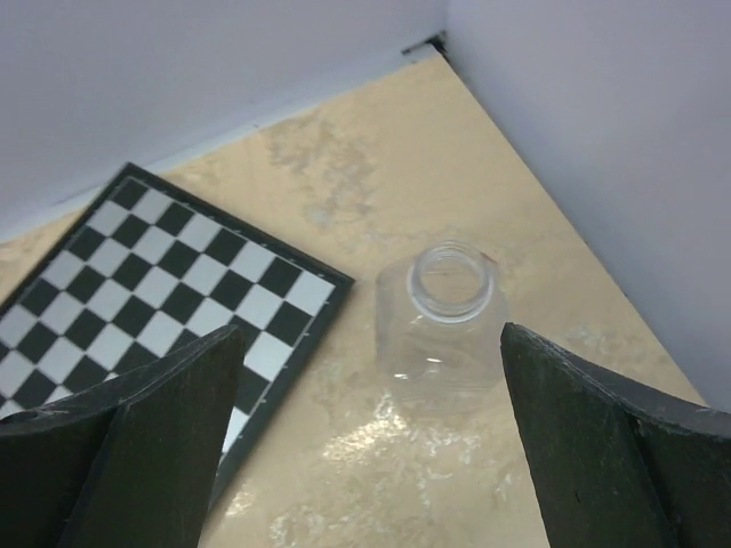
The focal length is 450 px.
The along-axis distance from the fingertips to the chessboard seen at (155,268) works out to 223 millimetres.
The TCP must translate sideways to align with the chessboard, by 225 millimetres to the left.
